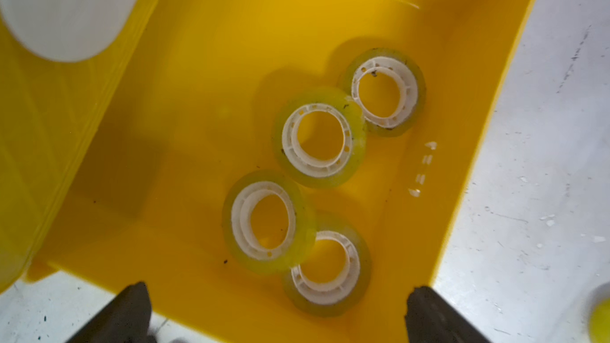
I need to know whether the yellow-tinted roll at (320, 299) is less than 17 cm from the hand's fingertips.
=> yep
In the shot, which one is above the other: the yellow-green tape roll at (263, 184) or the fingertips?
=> the yellow-green tape roll at (263, 184)
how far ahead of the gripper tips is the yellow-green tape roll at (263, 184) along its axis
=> about 6.5 cm
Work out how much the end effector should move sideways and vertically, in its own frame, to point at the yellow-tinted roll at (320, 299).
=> right by 2.0 cm; down by 5.6 cm
